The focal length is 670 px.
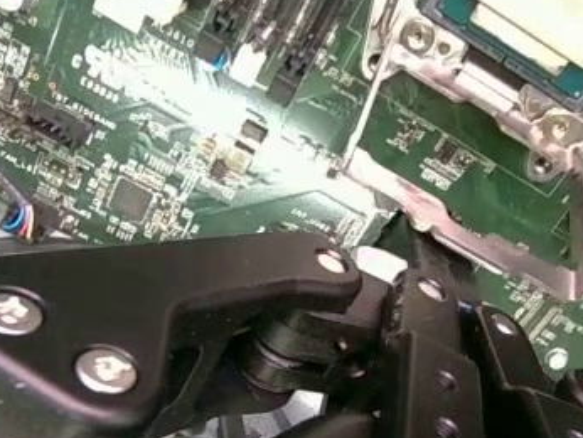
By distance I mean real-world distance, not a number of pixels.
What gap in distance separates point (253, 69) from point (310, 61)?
1.6cm

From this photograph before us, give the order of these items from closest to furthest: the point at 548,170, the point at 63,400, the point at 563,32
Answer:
the point at 63,400
the point at 563,32
the point at 548,170

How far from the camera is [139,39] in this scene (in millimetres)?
194

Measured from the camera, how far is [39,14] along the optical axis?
19.5cm

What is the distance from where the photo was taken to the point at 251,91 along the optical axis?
195 millimetres

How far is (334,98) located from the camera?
0.629 feet

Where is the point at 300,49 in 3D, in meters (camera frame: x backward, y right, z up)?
(-0.179, 0.003, 0.044)

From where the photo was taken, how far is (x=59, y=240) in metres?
0.21

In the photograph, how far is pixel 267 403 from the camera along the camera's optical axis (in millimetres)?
106

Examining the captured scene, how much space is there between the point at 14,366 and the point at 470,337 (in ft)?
0.28

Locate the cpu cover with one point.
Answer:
[499,243]

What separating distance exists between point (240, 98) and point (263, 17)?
0.03m

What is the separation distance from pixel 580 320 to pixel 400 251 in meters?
0.09

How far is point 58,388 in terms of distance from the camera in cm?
6.6

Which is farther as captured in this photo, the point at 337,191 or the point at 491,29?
the point at 337,191

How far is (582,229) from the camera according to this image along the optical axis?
0.18m

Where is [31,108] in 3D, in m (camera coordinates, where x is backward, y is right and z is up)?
(-0.207, -0.074, 0.031)

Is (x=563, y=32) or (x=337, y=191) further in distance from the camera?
(x=337, y=191)
